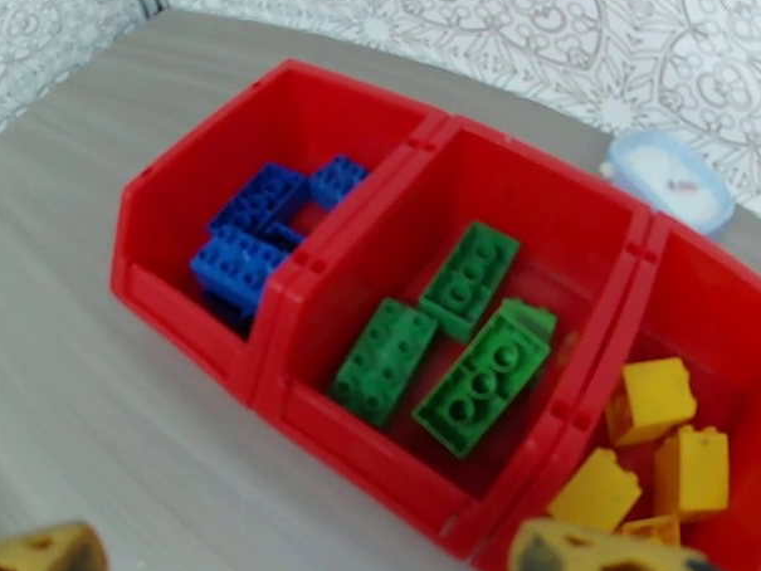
> Which sideways nudge to the green lego at [505, 355] is the risky one with the blue brick at [333, 177] nearby, right or left from the camera's view?
left
> If a zoomed-in crop is centered on the green lego at [505, 355] and I want it on the blue brick at [333, 177] instead, which way do I slide the crop, right or left?
left
